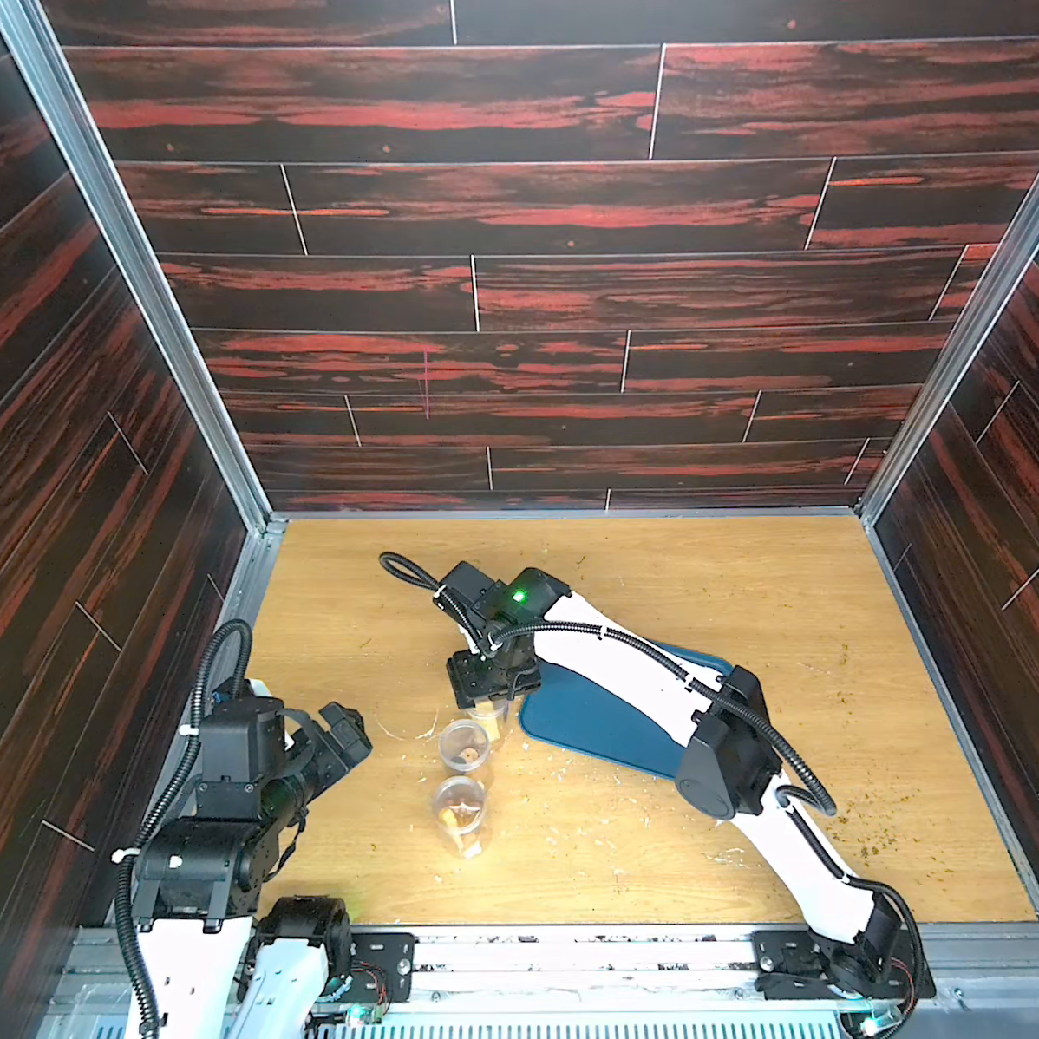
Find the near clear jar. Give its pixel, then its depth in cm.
(460, 804), 79.1 cm
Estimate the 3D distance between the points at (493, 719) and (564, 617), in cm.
30.7
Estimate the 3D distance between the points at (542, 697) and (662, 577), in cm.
33.3
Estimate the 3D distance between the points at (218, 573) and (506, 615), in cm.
72.3
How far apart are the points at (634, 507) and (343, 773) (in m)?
0.790
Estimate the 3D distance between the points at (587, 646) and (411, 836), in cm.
43.4
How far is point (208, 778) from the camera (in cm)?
50.6
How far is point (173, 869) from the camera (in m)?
0.456
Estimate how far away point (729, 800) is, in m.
0.572
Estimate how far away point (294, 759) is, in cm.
61.0
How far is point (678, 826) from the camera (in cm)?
86.1
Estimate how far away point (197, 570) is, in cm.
103.9
